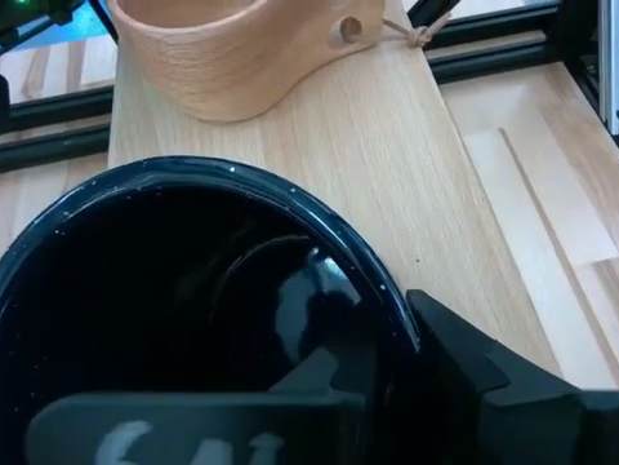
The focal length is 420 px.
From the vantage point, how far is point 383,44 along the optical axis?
0.25 metres

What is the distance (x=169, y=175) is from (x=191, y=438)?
67 millimetres

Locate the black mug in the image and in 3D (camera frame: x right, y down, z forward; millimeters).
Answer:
(182, 322), at (-43, 31, 147)

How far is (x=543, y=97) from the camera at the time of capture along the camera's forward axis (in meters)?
0.38

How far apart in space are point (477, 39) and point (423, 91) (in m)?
0.26

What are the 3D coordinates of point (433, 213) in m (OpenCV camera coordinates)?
(0.056, -0.008, 0.183)

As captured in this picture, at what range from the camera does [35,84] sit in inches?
18.02

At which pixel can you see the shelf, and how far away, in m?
(454, 221), 0.180 m

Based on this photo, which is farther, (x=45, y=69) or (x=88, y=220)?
(x=45, y=69)

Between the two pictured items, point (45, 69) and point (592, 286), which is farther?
point (45, 69)

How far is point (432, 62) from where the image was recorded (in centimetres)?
40.3

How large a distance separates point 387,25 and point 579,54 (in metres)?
0.27

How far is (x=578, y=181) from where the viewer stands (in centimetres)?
33.6

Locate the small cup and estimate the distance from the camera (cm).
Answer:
(240, 52), 20.5 cm

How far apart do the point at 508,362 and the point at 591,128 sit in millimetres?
390

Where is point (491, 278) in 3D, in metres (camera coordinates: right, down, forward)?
(0.075, 0.019, 0.165)

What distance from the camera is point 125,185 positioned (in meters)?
0.10

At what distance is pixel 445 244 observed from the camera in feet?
0.57

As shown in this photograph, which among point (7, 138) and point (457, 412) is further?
point (7, 138)

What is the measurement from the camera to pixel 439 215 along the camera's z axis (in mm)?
183
